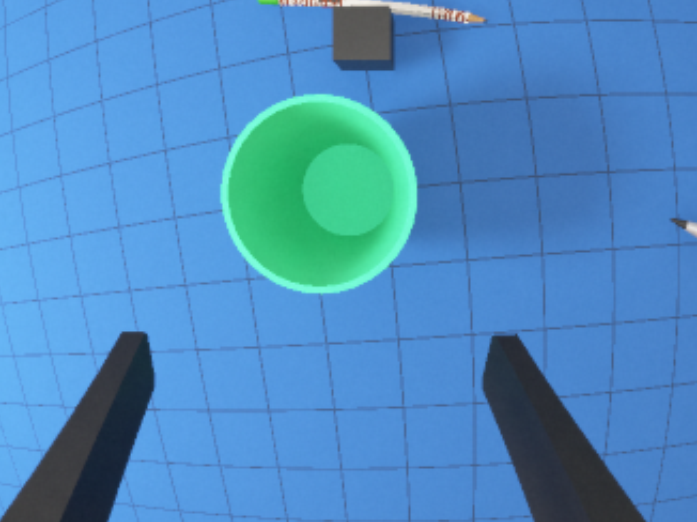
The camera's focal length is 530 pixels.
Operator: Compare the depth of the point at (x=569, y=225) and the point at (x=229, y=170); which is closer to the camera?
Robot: point at (x=229, y=170)
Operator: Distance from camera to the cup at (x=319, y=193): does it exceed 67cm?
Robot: no
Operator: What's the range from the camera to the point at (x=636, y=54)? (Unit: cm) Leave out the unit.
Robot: 26.3
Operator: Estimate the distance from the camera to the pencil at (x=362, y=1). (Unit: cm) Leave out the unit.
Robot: 27.8
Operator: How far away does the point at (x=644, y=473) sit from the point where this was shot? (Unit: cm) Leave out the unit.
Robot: 29.8
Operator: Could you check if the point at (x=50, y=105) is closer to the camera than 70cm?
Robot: yes
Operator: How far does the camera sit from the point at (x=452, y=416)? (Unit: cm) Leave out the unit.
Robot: 31.4
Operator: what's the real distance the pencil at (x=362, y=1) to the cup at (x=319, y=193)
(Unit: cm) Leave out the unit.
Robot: 11.6
